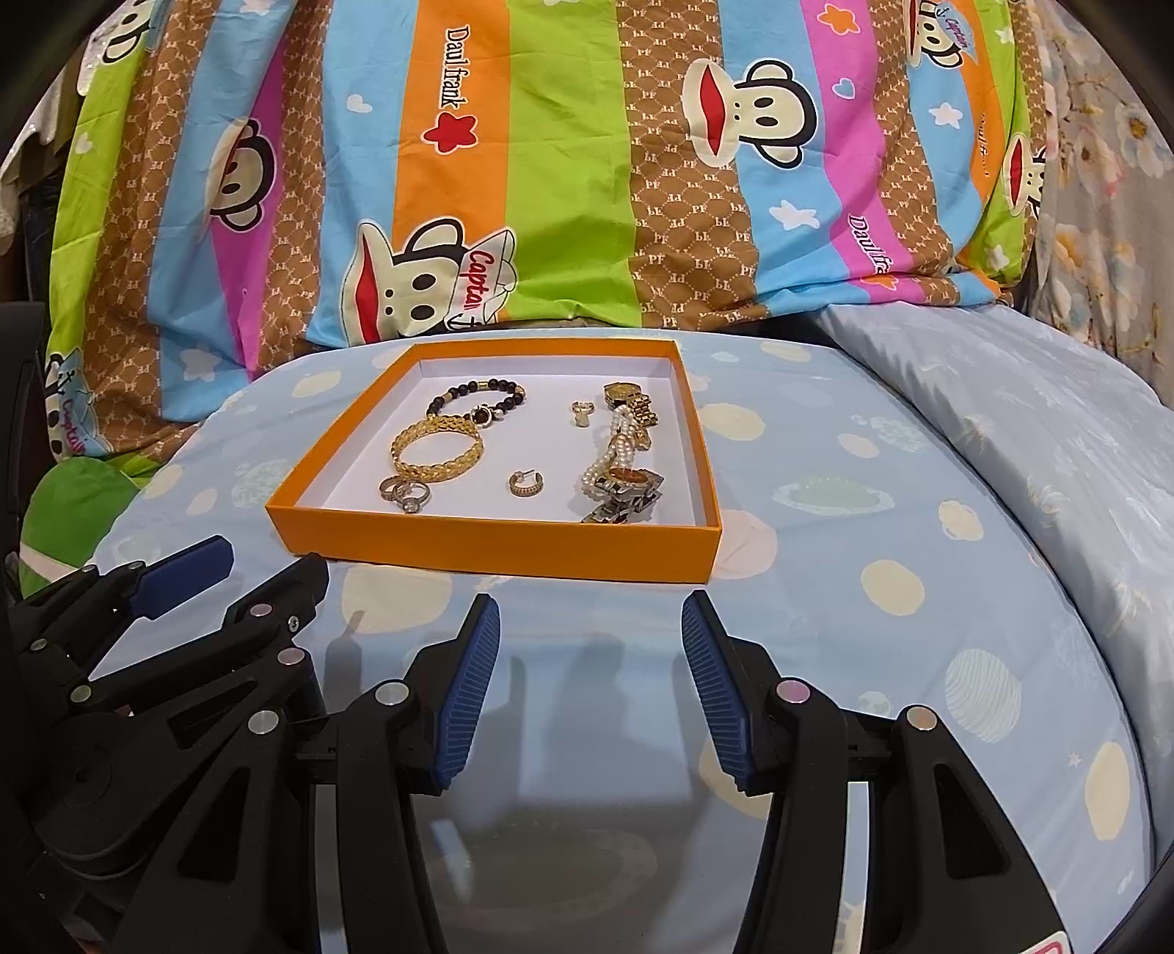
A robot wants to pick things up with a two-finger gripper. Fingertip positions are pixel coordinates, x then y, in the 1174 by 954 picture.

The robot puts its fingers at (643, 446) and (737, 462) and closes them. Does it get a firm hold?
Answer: Yes

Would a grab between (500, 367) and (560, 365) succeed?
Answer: No

